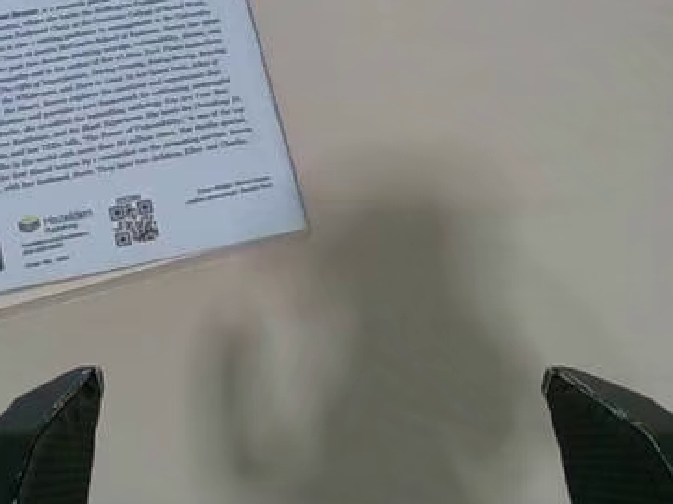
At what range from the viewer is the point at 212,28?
0.25m

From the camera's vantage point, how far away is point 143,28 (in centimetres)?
24.3

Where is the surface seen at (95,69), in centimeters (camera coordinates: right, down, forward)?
(-7.7, -5.8, 23.6)

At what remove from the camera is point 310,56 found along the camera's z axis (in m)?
0.25

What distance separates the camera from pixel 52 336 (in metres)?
0.22

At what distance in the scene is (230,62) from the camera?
9.62 inches

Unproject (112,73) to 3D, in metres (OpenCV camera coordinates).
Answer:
(-0.072, -0.057, 0.237)

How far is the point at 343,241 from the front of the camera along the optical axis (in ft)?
0.78

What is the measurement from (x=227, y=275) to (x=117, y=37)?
0.09m

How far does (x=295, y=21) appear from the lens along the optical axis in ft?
0.84

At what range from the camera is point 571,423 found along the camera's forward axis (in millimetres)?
107

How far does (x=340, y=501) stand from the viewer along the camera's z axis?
0.727 ft

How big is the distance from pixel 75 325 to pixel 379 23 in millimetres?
141

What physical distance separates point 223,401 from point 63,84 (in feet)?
0.37

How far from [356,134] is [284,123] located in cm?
2.4

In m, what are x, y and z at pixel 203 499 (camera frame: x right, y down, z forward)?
(-0.040, 0.073, 0.217)

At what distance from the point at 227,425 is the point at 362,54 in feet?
0.42

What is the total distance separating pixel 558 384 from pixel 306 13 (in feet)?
0.59
